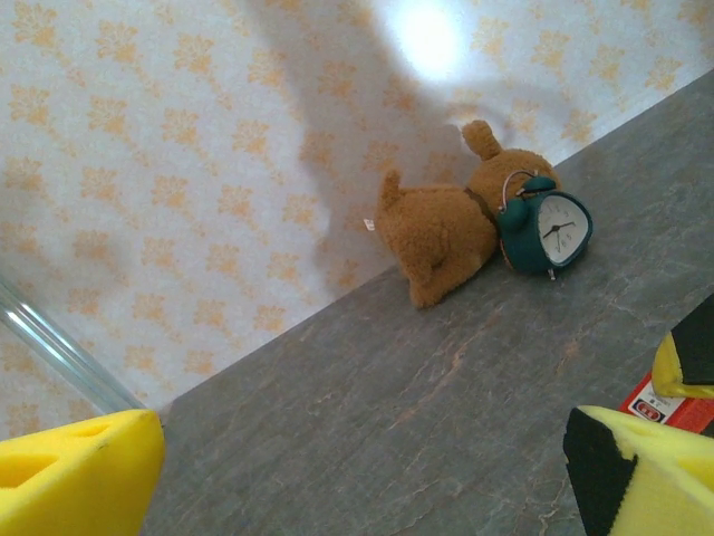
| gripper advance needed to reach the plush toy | 417 millimeters |
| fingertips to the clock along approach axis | 369 millimeters |
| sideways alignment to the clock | Right by 196 millimeters |
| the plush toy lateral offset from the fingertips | Right by 96 millimeters |
